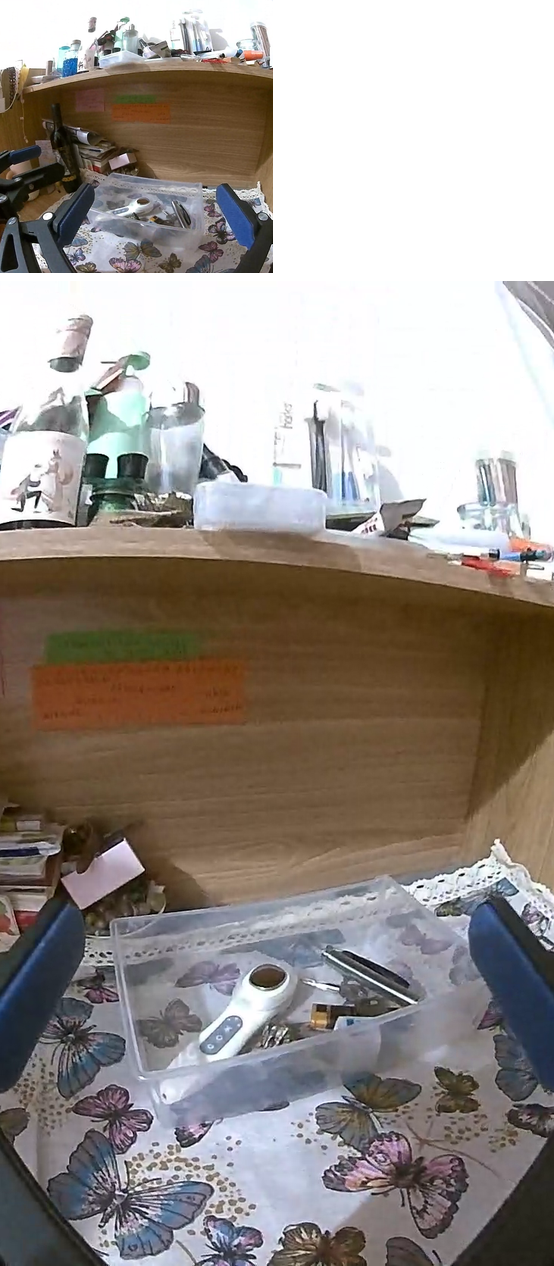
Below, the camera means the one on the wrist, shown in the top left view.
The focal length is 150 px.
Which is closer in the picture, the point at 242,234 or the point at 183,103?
the point at 242,234

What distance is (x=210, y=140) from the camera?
0.42 meters

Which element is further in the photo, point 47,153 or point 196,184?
point 47,153

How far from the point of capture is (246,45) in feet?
0.74

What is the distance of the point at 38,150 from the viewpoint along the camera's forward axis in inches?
7.58

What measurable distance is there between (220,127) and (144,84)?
272mm

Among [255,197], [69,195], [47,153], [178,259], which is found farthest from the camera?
[47,153]

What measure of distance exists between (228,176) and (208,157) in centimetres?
10.4

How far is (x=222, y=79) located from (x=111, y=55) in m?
0.24

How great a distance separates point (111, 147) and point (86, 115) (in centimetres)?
18.3

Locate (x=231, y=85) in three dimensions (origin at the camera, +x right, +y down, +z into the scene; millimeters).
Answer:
(272, -155, 351)

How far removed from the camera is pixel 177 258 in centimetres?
20.7

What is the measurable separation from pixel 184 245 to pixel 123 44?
0.49 metres

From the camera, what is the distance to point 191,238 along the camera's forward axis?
0.691ft

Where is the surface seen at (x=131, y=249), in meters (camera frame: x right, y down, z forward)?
(-0.019, 0.231, 0.239)

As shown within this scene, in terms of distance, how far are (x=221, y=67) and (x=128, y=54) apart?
149mm

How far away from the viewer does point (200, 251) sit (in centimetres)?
21.2

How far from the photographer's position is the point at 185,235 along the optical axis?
0.21 metres

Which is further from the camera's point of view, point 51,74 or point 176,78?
point 51,74

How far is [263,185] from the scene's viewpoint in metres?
0.29

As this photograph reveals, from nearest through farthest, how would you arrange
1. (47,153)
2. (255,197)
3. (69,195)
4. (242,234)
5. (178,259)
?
(242,234) → (178,259) → (255,197) → (69,195) → (47,153)

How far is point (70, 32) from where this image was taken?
527mm

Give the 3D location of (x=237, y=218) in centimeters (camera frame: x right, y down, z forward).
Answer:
(6.1, 5.1, 6.5)
